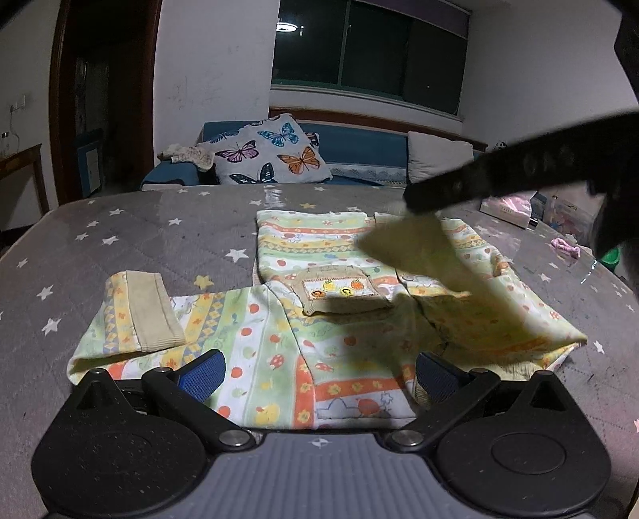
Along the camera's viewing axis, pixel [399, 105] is 236.2 cm out.
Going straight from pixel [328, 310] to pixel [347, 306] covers 2.0 cm.
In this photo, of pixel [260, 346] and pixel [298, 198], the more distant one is pixel [298, 198].
